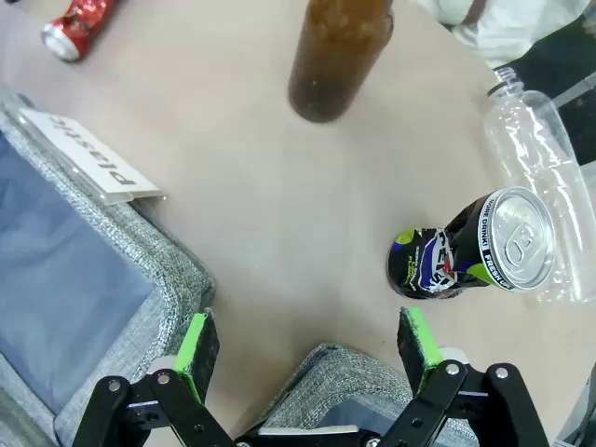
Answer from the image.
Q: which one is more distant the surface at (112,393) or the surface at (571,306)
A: The surface at (571,306)
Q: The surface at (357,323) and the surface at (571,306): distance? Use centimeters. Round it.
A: 27 centimetres
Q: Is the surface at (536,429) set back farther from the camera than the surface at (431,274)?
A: No
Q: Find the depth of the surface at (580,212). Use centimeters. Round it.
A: 31 centimetres
